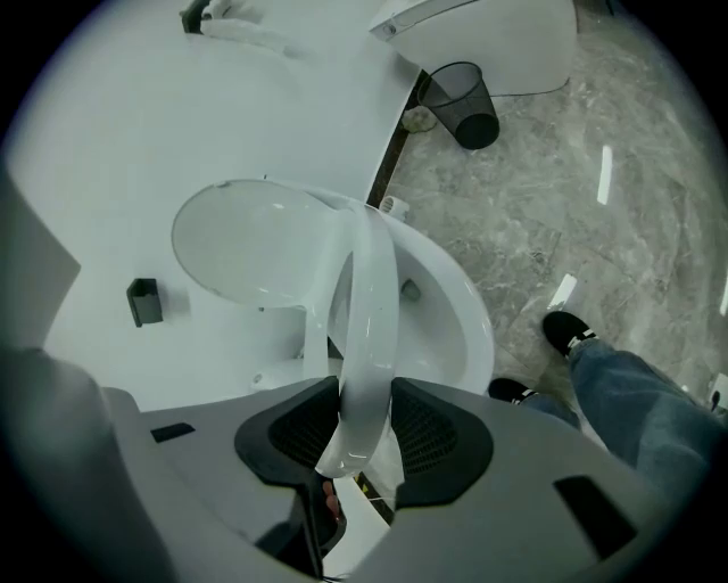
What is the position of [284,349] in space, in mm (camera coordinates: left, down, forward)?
(541, 358, 1062)

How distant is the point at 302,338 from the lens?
1.106 m

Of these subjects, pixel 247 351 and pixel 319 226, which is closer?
pixel 319 226

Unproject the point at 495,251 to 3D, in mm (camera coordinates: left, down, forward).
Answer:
(-432, -149, 483)

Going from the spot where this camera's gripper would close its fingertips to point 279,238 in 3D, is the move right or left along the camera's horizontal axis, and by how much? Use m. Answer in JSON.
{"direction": "left", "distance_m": 0.223}

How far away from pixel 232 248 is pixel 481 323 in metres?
0.566

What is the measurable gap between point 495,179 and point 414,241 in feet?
1.707

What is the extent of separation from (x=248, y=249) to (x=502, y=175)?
2.760 feet

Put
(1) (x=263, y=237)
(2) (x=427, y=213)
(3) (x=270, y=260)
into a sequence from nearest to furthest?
1. (1) (x=263, y=237)
2. (3) (x=270, y=260)
3. (2) (x=427, y=213)

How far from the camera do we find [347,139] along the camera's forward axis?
23.49 inches

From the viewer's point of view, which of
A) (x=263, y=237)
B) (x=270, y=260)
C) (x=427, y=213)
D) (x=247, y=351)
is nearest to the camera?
(x=263, y=237)

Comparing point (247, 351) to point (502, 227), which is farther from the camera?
point (247, 351)

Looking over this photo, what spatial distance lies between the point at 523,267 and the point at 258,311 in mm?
1138

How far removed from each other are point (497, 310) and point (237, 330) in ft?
3.856

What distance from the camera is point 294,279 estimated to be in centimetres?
49.0

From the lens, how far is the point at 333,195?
415 mm

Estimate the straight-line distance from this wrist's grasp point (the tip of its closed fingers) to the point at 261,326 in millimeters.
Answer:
963

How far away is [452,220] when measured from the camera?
0.595 meters

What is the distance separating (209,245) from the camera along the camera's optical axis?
0.348m

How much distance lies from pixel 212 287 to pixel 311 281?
0.971ft

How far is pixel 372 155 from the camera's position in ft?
2.287

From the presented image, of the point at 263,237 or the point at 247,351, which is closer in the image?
the point at 263,237

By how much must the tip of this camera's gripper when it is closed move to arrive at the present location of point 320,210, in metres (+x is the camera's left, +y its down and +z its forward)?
(0.111, -0.275, 0.303)

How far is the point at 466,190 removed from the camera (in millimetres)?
537

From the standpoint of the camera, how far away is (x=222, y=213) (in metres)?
0.323

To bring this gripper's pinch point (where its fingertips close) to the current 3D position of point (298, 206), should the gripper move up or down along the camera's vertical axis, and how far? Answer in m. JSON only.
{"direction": "up", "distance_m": 0.277}

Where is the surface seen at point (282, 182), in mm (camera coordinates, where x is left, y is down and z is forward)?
(200, -273, 347)
